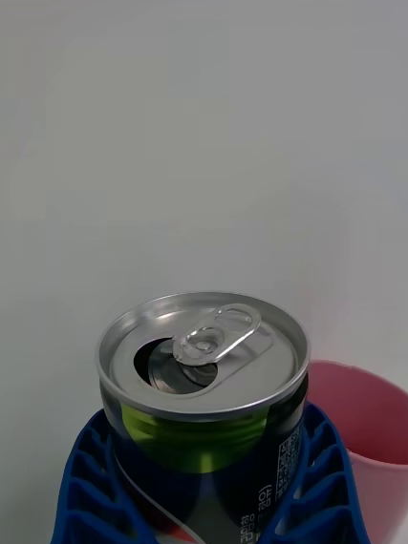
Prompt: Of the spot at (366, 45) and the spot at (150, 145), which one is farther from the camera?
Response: spot at (366, 45)

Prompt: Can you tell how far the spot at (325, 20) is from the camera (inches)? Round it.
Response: 12

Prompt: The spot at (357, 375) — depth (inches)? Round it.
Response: 18

